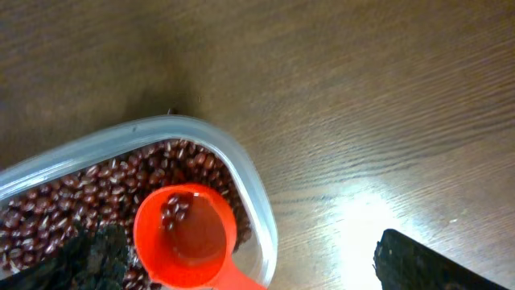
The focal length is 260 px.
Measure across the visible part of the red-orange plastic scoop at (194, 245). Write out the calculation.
Actual size: about 5.5 cm
Opposite edges: (145, 267), (236, 228)
Size in the image = sqrt((236 - 145)^2 + (267 - 228)^2) = 99 px
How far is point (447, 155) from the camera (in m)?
0.214
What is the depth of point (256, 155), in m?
0.202
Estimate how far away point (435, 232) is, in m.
0.227
